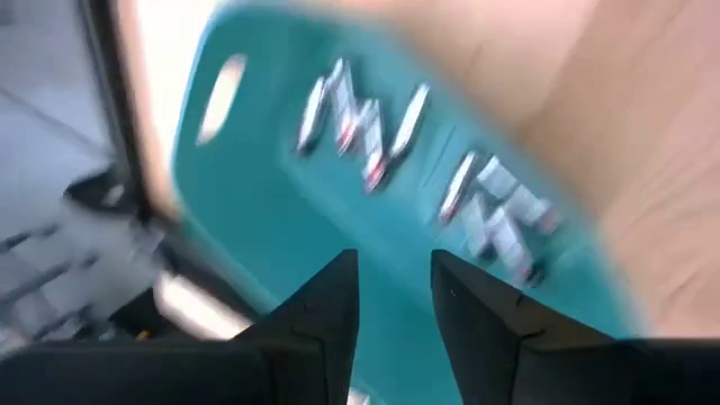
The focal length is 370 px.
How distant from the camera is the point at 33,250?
3.328 m

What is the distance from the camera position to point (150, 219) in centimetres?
36.4

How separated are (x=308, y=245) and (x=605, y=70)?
0.179 metres

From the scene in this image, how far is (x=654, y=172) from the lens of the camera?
15.8 centimetres

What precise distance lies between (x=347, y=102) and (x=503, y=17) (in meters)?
0.087

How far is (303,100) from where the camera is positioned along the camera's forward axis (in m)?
0.215

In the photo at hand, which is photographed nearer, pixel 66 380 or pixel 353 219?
pixel 66 380

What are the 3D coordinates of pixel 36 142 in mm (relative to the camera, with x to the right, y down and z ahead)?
(-2274, -448, 2509)

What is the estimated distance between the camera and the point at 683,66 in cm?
13.8

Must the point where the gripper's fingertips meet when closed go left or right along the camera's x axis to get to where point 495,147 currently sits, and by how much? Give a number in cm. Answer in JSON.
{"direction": "right", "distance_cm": 5.7}

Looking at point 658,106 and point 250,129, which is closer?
point 658,106

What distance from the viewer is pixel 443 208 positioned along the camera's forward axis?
21.3cm

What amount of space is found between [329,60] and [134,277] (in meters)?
3.285

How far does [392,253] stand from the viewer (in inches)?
9.73

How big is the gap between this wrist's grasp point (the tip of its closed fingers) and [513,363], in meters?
0.050

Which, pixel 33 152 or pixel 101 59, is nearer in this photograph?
pixel 101 59

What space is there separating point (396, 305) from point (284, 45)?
17.0 cm

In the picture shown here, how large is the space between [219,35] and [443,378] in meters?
0.216

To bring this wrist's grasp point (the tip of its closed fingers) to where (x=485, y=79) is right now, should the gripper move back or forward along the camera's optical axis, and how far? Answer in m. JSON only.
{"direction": "forward", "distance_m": 0.063}

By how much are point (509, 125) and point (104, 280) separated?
3.984 metres

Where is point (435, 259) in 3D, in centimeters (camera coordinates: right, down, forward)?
(2.0, 1.5, 10.2)

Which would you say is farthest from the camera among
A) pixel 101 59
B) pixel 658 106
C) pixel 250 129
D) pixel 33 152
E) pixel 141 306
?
pixel 33 152

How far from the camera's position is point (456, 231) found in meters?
0.216

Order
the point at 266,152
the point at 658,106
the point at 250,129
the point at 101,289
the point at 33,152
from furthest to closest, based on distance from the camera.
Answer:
1. the point at 101,289
2. the point at 33,152
3. the point at 266,152
4. the point at 250,129
5. the point at 658,106

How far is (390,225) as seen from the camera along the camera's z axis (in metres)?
0.237

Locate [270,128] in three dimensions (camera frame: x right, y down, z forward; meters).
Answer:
(-0.056, -0.047, 0.220)

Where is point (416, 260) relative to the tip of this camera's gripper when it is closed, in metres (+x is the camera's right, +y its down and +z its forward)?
(0.025, 0.016, 0.131)
